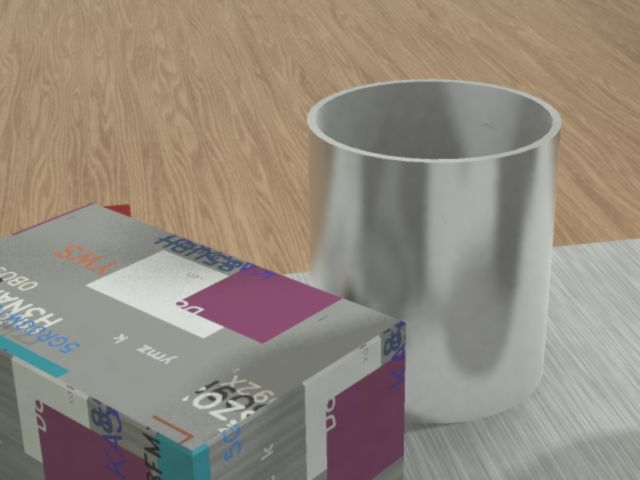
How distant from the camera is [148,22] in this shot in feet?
13.261

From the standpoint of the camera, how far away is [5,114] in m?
3.177

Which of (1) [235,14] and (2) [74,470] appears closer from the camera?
(2) [74,470]

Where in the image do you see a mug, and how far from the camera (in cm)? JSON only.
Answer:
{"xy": [441, 231], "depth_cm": 39.6}

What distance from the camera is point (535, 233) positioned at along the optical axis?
413 mm

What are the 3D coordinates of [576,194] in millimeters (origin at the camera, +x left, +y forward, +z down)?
(-567, 2613, -101)

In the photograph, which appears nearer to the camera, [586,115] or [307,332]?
[307,332]

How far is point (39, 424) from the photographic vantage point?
0.928 ft

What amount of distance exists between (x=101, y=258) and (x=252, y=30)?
3.666 m

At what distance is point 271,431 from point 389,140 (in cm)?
22.9

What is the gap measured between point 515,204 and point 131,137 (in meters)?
2.664

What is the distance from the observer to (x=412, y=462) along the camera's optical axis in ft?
1.336

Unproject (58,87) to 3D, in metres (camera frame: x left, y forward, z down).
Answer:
(0.750, 3.388, -0.437)

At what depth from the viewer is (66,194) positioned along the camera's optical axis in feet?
8.731

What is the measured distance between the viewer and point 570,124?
303.1 cm

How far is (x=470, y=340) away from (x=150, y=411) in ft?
0.593

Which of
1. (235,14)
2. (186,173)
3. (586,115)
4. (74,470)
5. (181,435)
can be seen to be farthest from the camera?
(235,14)

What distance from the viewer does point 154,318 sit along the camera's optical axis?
11.70 inches
